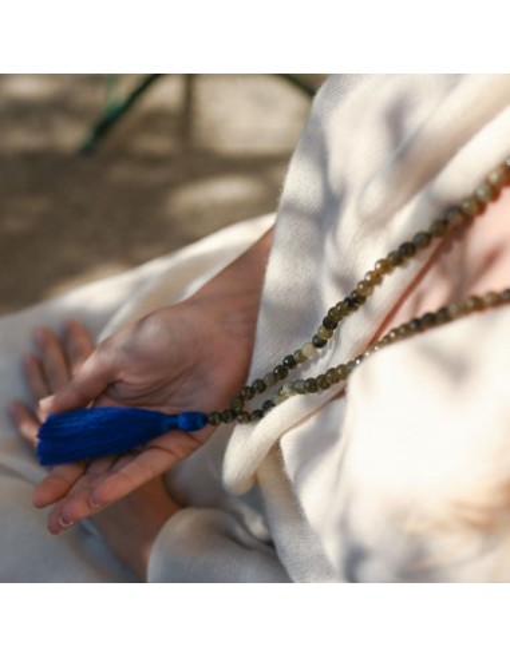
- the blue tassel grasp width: 1.0 inches
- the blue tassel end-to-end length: 3.5 inches
